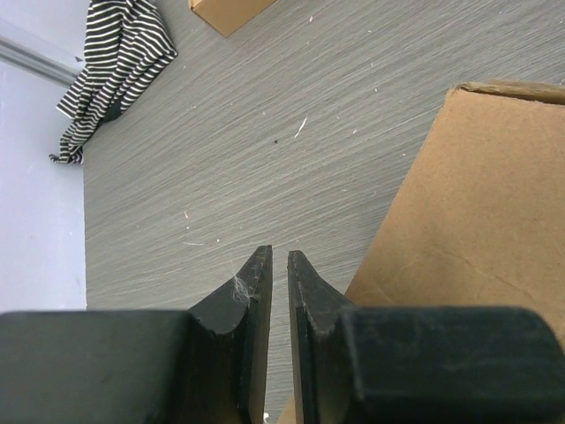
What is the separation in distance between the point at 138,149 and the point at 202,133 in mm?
137

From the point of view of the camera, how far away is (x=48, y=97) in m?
0.651

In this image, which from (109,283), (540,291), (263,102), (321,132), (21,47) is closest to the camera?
(540,291)

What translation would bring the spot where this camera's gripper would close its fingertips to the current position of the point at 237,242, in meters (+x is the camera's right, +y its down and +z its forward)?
(-0.048, 0.015, 0.239)

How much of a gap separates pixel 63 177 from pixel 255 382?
68.0 cm

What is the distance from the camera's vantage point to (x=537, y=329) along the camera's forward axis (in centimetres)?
3.4

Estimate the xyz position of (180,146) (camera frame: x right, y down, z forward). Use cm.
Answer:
(-13.8, -9.1, 46.5)

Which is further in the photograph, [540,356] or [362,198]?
[362,198]

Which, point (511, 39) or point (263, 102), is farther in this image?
point (263, 102)

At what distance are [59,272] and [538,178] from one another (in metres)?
0.662

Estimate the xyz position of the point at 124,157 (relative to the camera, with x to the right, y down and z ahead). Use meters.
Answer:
(-0.248, -0.087, 0.537)

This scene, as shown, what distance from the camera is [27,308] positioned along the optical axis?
0.516 meters

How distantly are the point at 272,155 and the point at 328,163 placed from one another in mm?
70

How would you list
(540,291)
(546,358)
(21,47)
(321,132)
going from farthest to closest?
(21,47), (321,132), (540,291), (546,358)

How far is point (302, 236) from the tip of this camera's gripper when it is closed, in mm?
196

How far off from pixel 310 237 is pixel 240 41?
0.267 meters

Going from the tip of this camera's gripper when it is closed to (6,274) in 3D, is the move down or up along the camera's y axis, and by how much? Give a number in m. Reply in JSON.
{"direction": "down", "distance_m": 0.074}

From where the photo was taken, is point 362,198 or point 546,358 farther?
point 362,198

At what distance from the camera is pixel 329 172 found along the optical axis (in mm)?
337

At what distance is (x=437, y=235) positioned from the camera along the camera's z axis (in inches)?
4.37

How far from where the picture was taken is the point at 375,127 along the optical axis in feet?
1.040

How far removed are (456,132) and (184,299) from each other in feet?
1.247

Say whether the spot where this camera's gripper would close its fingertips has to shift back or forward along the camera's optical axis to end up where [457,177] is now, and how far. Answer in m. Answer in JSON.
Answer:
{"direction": "back", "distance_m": 0.039}

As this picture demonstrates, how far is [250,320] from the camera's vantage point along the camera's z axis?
83 mm

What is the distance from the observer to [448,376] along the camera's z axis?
0.102ft

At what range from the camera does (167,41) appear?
49.5cm

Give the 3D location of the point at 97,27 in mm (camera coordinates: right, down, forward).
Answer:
(-286, -286, 527)
